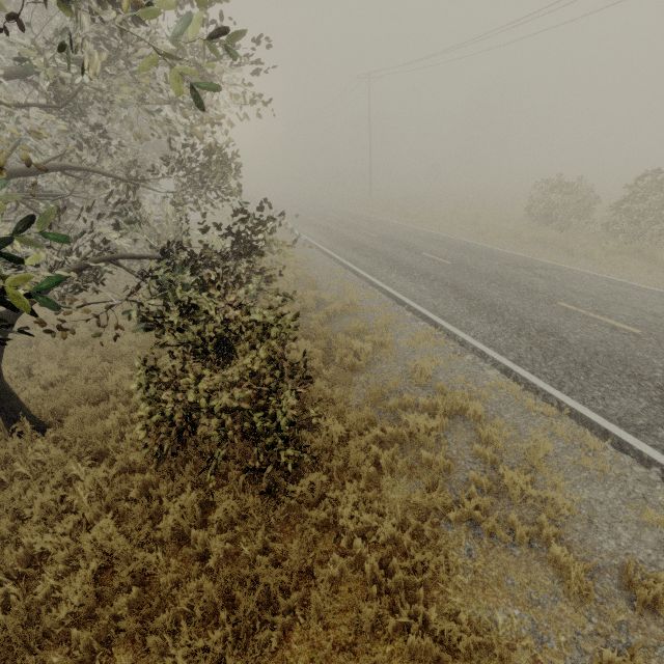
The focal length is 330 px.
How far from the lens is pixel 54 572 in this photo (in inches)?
180

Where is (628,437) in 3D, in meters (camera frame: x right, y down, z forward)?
(5.03, 1.79, 5.63)

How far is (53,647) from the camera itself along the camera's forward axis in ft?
13.1

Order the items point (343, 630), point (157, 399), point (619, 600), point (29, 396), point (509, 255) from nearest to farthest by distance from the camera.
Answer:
point (343, 630) → point (619, 600) → point (157, 399) → point (29, 396) → point (509, 255)

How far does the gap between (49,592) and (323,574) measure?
12.1ft

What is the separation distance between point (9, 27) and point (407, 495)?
1756 cm

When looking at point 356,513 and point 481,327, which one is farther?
point 481,327

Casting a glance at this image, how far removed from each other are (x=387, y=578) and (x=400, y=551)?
2.14 feet

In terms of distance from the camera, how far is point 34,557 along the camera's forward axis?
16.4 ft

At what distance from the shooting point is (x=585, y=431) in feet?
19.7

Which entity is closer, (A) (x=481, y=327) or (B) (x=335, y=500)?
(B) (x=335, y=500)

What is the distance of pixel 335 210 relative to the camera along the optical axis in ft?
111

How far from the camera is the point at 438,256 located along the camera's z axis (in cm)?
1569

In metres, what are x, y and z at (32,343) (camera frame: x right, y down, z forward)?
(-10.28, 0.41, 11.40)

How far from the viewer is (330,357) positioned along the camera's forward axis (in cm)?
913

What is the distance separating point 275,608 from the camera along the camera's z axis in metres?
4.09

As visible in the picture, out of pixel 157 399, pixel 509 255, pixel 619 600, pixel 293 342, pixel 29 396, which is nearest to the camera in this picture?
pixel 619 600

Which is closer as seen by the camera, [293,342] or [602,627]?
[602,627]

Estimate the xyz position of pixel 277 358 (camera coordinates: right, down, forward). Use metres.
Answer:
(-0.85, 0.41, 5.16)

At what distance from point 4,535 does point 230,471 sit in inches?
134

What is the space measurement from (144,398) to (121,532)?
2039mm
